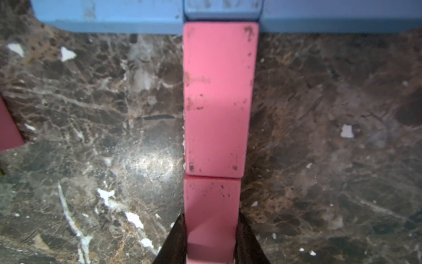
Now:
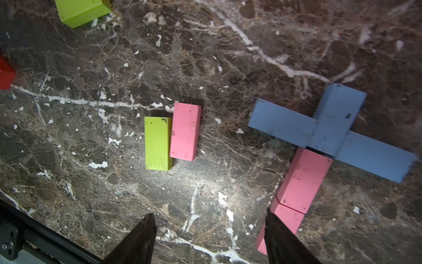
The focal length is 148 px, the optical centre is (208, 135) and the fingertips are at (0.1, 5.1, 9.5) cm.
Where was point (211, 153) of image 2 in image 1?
[46, 124]
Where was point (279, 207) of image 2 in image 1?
[187, 184]
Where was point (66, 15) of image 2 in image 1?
out of view
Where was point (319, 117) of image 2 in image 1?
out of view
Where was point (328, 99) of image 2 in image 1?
out of view
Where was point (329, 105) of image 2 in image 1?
out of view
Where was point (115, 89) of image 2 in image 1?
out of view
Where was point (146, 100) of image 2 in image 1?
out of view
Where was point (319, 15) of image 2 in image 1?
out of view
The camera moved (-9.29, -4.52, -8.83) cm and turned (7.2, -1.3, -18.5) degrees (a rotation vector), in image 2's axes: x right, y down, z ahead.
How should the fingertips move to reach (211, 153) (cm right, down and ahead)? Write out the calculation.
In image 1: (46, 124)
Lens distortion: small
Corrected for the turn = (46, 124) rotated by (-7.2, 1.3, 18.5) degrees = (65, 94)
Parallax in x = 65 - 211 = -146 px
Pixels from centre = 65 - 208 = -143 px
Depth = (focal length * move right - pixels from centre * move ahead) / parallax = (148 * (-9.29) - (-143) * (-8.83)) / (-146) = (-1374.92 - 1262.69) / (-146) = -2637.61 / (-146) = 18.1 cm
Right of the camera ≈ 0.3 cm
Down from the camera ≈ 2.0 cm
Offset = (right, down, depth) - fingertips = (0.3, 2.0, 18.1) - (0.1, 5.1, 9.5) = (0.2, -3.1, 8.6) cm
Between the fingers? no
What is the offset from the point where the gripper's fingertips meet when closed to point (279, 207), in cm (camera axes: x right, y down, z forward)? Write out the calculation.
In image 1: (187, 184)
Lens distortion: small
Corrected for the turn = (187, 184) rotated by (-7.2, 1.3, 18.5) degrees = (171, 196)
Parallax in x = 171 - 279 = -108 px
Pixels from centre = 171 - 208 = -37 px
Depth = (focal length * move right - pixels from centre * move ahead) / parallax = (148 * (-9.29) - (-37) * (-8.83)) / (-108) = (-1374.92 - 326.71) / (-108) = -1701.63 / (-108) = 15.8 cm
Right of the camera ≈ 7.5 cm
Down from the camera ≈ 7.1 cm
Offset = (right, down, depth) - fingertips = (7.5, 7.1, 15.8) - (0.1, 5.1, 9.5) = (7.4, 2.0, 6.3) cm
Between the fingers? no
